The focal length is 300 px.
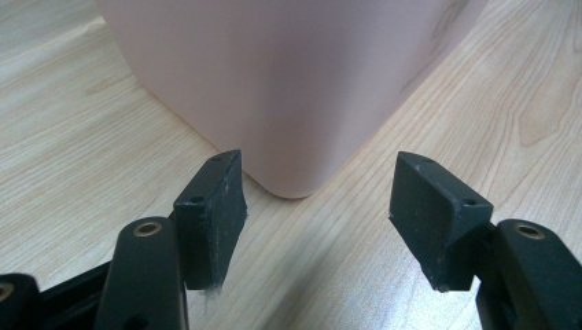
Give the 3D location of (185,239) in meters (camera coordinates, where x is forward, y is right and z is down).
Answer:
(0.071, -0.025, 0.018)

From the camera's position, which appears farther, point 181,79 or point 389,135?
point 389,135

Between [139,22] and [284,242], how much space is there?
4.48 inches

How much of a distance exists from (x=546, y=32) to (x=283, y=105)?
280 mm

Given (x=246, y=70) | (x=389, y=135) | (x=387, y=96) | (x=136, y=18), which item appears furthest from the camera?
(x=389, y=135)

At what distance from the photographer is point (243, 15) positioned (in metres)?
0.073

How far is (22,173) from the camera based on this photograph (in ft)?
0.506

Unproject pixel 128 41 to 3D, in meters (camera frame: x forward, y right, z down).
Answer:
(0.158, -0.087, -0.066)

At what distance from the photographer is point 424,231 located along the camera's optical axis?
8.4 centimetres

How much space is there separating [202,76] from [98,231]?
0.094 meters

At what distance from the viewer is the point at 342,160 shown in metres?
0.154

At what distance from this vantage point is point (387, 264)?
0.140m

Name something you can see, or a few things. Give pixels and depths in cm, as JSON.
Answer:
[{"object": "table", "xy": [83, 150], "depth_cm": 16.4}]

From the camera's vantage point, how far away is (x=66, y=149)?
164mm

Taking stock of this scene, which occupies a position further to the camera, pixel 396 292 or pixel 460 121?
pixel 460 121

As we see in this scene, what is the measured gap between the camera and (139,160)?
6.38 inches

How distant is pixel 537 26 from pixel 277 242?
0.947 feet

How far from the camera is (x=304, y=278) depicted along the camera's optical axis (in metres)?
0.134
